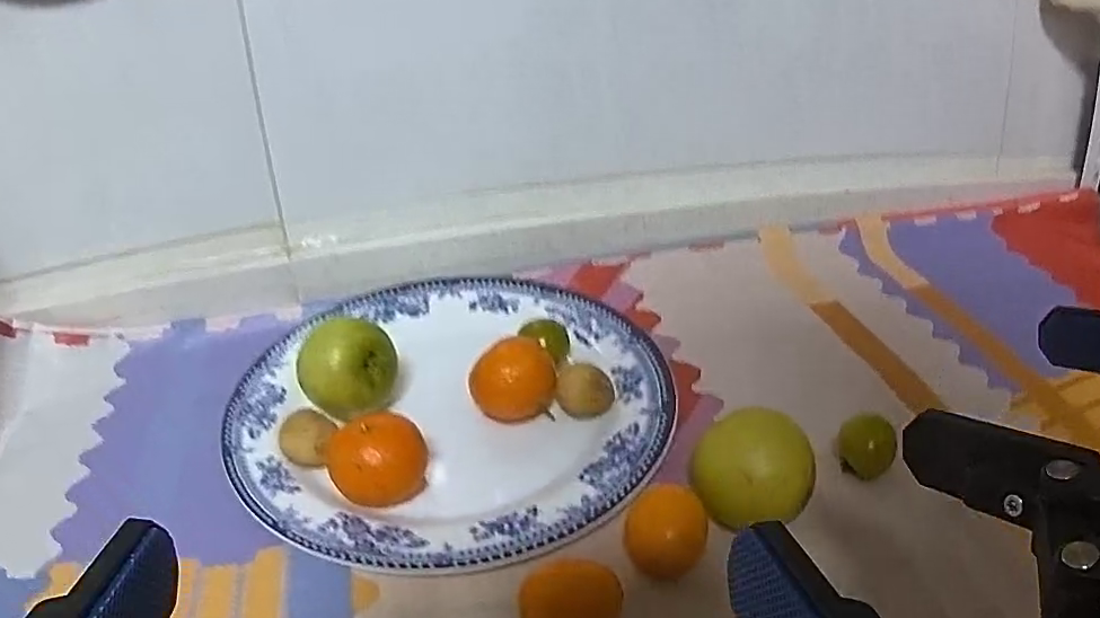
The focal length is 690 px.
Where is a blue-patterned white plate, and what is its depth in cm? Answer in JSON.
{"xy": [507, 493], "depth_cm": 28.7}
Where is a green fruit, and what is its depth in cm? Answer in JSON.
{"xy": [751, 462], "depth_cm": 23.6}
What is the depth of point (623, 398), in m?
0.322
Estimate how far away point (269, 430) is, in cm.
32.8
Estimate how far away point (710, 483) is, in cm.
24.5
